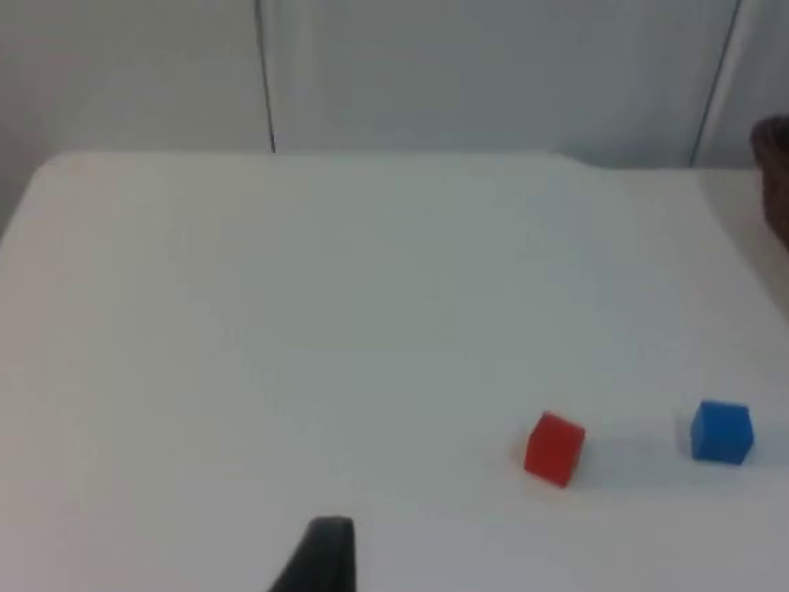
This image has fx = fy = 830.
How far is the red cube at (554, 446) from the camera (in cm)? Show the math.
Real span ~ 4.0 cm
Endpoints: (541, 478), (566, 419)
Span in pixels = sqrt((566 - 541)**2 + (478 - 419)**2) = 64 px
Distance from the camera = focal length * real span / span in pixels = 830 * 4.0 / 64 = 51.9 cm
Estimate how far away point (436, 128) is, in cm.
77.6
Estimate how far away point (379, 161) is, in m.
0.800
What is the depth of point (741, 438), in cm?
52.3
